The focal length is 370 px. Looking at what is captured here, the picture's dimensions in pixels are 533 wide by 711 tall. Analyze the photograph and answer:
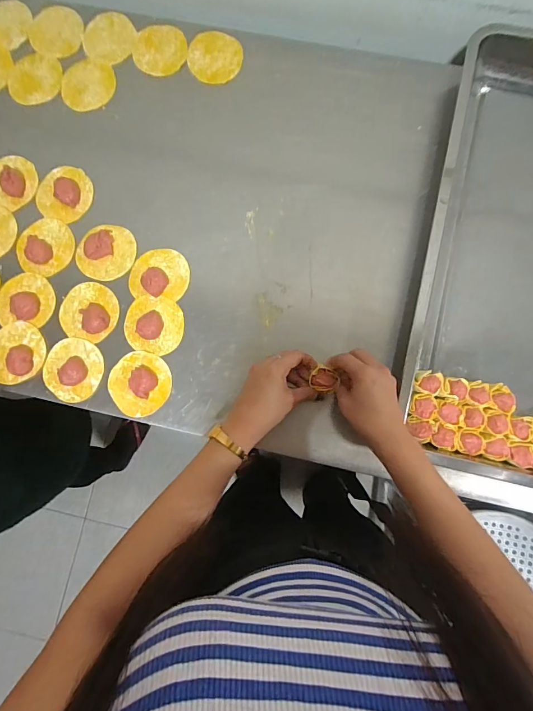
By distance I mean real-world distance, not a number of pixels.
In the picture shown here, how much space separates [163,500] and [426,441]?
1.022ft

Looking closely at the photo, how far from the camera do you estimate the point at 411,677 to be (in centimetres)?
17.1

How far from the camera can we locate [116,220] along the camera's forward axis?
53.6 cm

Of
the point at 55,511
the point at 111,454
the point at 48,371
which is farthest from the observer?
the point at 55,511

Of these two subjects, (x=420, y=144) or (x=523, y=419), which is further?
(x=420, y=144)

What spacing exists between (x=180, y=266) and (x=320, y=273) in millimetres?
196

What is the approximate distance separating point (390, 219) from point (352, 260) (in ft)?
0.278

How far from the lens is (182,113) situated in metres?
0.556

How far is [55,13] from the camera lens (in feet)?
1.877

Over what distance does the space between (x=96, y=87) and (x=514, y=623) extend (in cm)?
80.5

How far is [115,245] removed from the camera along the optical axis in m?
0.527

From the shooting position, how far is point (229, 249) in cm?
52.4

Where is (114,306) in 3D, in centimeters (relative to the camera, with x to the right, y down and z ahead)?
(-21.3, -6.9, 52.0)

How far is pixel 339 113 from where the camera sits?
551 millimetres

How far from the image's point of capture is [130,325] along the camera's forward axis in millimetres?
514

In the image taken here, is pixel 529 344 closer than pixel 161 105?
Yes

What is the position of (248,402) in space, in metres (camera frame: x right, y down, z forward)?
(-0.021, 0.055, 0.432)

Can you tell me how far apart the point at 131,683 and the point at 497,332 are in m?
0.527

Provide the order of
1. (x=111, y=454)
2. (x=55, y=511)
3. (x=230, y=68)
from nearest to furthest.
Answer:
1. (x=230, y=68)
2. (x=111, y=454)
3. (x=55, y=511)

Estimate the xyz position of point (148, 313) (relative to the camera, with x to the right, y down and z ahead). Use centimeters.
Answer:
(-16.2, -5.8, 51.2)

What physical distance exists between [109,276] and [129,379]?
0.494 feet

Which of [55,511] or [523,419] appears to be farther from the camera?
[55,511]

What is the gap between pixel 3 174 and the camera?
52.7cm
